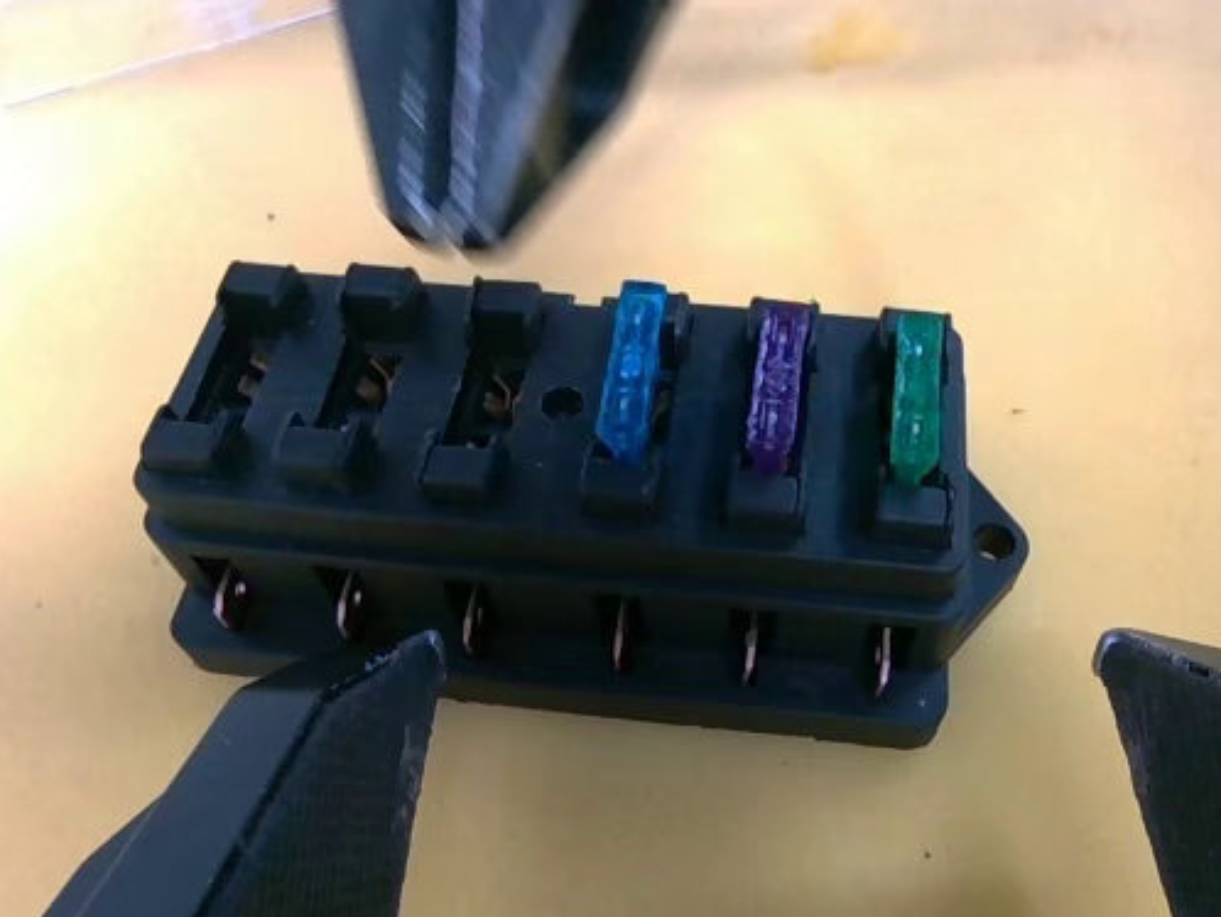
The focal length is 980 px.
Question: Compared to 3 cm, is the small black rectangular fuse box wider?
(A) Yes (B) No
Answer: A

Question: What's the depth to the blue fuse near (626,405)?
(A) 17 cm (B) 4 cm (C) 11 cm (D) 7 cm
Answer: C

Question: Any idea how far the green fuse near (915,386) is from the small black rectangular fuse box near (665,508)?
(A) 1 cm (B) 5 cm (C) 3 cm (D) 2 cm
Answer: C

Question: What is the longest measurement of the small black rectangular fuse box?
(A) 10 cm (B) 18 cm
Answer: A

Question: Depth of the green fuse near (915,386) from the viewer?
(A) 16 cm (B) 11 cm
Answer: B

